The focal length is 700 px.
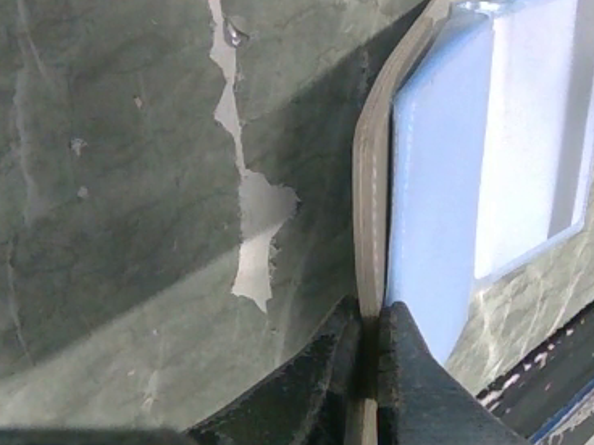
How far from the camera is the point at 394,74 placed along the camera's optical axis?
16.2 cm

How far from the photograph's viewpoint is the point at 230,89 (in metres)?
0.145

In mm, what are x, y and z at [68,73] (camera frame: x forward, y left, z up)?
(125, 38, 25)

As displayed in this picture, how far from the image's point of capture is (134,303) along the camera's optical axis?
15.3 cm

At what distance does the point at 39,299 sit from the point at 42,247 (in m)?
0.011

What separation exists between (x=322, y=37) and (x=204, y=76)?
0.097ft

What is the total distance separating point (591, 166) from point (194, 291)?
154 mm

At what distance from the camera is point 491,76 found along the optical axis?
0.183 metres

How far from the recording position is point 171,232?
15.1 centimetres

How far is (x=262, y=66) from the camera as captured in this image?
0.484 feet

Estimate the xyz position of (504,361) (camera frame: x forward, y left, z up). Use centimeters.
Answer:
(28.0, -8.6, -5.8)

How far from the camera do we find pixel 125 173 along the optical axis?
13.9 centimetres

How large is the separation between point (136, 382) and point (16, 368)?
2.8 centimetres

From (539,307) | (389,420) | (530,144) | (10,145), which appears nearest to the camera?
(389,420)

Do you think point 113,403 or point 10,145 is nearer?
point 10,145

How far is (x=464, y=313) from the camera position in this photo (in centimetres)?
21.8

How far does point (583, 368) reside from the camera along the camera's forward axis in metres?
0.340

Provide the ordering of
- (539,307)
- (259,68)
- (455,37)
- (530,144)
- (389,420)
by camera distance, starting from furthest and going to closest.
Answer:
(539,307), (530,144), (455,37), (259,68), (389,420)

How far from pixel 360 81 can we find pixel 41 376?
9.3 cm

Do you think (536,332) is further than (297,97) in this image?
Yes

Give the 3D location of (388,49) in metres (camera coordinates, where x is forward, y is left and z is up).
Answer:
(0.166, -0.022, 0.042)

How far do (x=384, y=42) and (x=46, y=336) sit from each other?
9.7cm

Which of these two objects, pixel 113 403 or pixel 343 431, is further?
pixel 113 403
